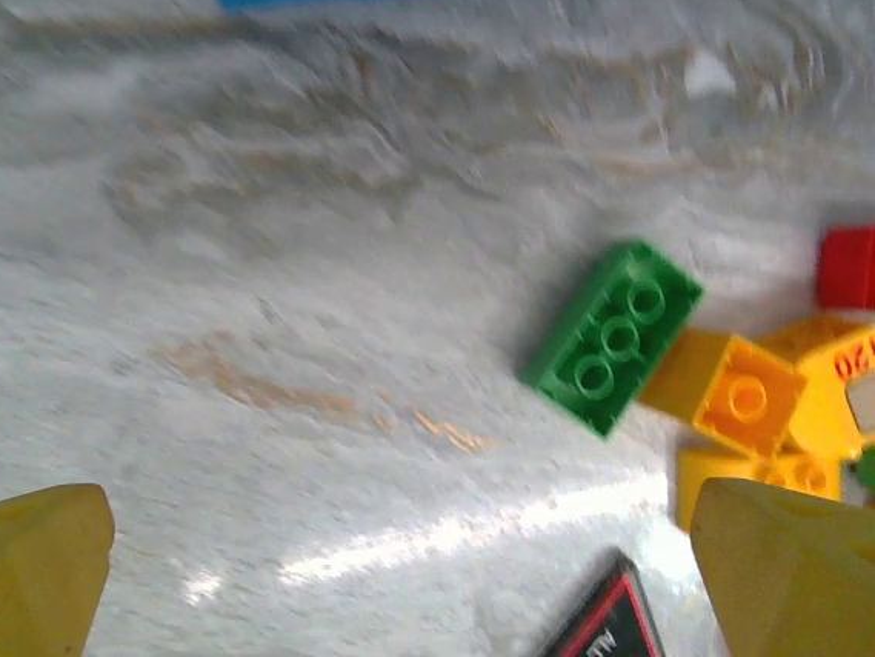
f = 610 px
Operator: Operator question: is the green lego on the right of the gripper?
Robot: yep
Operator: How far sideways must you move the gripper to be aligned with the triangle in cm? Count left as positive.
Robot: -7.8
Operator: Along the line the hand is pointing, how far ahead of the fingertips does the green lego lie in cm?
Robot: 11.4
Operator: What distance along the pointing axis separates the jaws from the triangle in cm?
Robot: 8.0
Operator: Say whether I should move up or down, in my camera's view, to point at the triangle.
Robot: down
